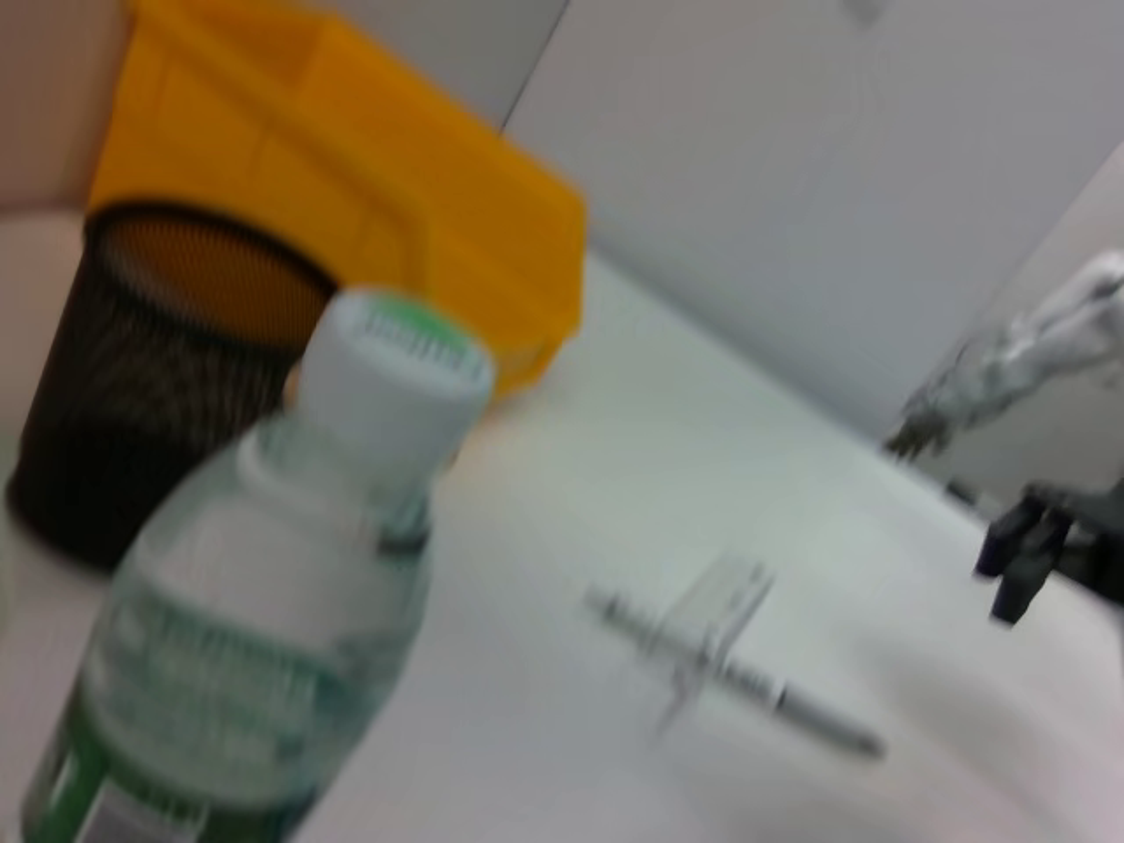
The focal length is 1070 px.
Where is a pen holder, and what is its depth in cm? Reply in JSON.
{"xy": [239, 308], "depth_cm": 37.6}
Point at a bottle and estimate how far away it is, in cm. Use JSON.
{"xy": [255, 631], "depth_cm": 19.4}
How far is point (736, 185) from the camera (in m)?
0.837
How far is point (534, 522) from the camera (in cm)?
48.9
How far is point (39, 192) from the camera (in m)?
0.502
